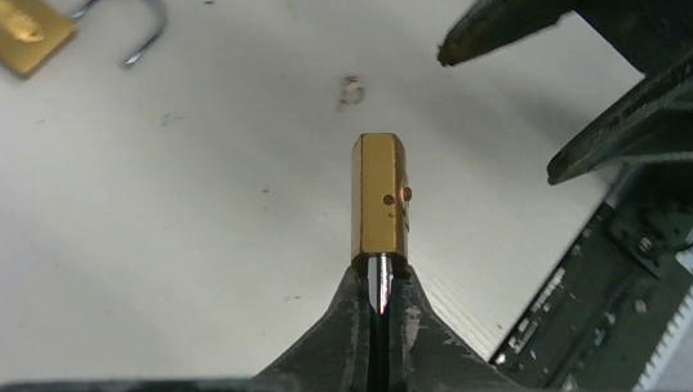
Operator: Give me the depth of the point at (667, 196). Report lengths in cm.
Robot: 48.2 centimetres
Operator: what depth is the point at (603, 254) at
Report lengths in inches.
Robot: 18.5 inches
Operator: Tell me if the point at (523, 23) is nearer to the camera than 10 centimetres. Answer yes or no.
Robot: no
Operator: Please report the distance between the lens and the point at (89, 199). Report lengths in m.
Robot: 0.401 metres
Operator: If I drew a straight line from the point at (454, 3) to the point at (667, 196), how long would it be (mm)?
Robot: 260 millimetres
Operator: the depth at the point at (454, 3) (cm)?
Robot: 49.6 centimetres
